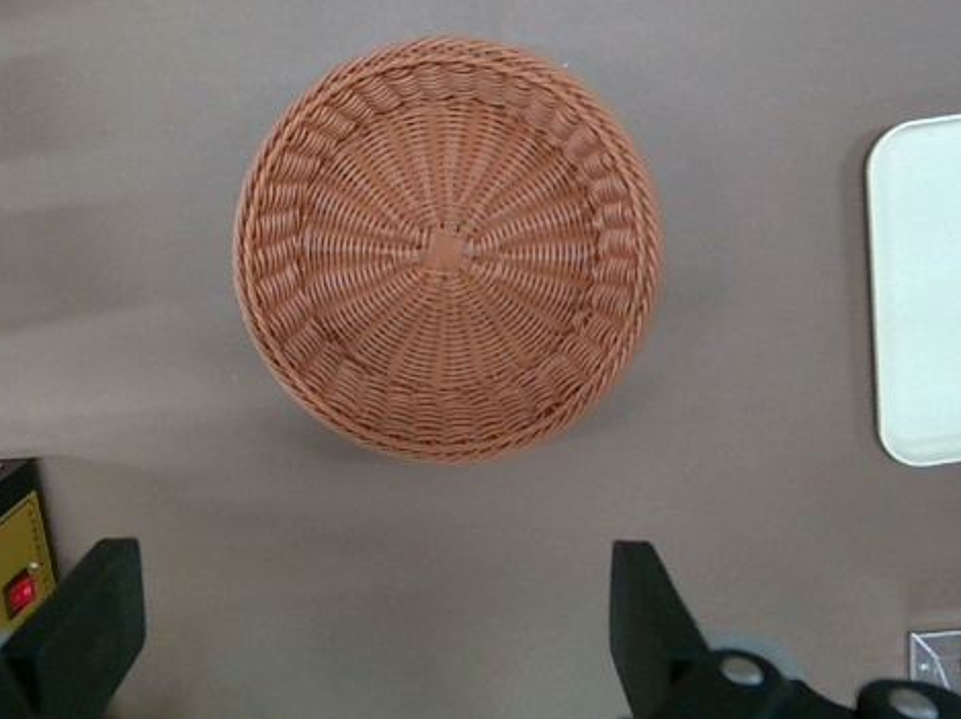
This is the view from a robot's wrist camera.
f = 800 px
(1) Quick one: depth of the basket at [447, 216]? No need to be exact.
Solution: 58 cm
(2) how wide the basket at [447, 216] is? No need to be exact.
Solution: 29 cm
